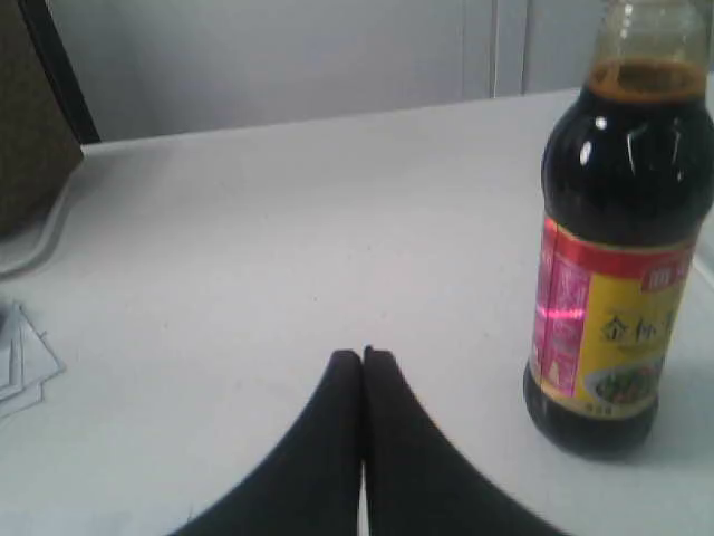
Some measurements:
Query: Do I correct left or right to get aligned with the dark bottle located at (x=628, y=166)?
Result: right
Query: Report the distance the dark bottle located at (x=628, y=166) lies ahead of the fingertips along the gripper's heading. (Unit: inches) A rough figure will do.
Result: 4
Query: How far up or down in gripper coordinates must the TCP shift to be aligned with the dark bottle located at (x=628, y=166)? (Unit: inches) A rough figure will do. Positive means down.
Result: -1
